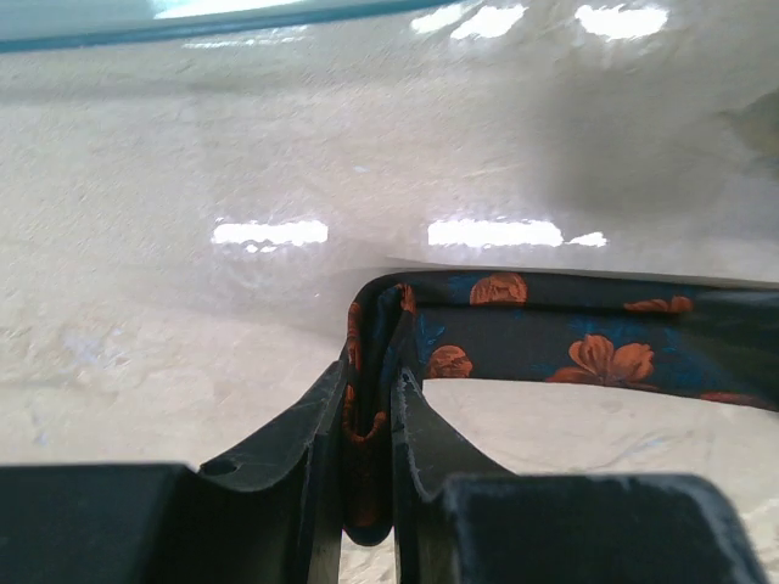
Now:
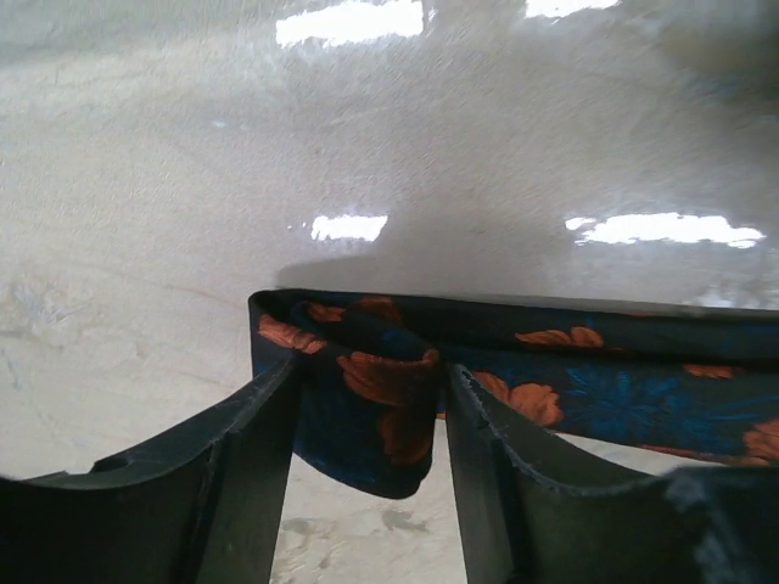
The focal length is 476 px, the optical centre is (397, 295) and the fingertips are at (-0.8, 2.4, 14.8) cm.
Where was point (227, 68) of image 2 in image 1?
[381, 119]
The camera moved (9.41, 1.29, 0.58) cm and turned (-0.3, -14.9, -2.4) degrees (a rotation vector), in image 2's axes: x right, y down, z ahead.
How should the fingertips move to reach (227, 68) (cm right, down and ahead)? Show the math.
Match in image 1: (381, 119)
Lens distortion: small
With the camera's turn undone = (381, 119) rotated by (0.3, 14.9, 2.4) degrees = (515, 113)
Parallax in x = 515 - 227 = 288 px
Pixels from centre = 515 - 397 = 118 px
Depth = (focal length * move right - pixels from centre * move ahead) / parallax = (476 * 9.41 - 118 * 0.58) / 288 = (4479.16 - 68.44) / 288 = 4410.72 / 288 = 15.3 cm
Right of the camera = (x - centre x) * depth / focal length = (227 - 397) * 15.3 / 476 = -5.5 cm
Down from the camera = (y - centre y) * depth / focal length = (68 - 295) * 15.3 / 476 = -7.3 cm
Offset = (right, down, depth) - fingertips = (-5.5, -7.3, 15.3) - (-0.8, 2.4, 14.8) = (-4.7, -9.7, 0.5) cm
Would the fingertips close on that exact spot? no
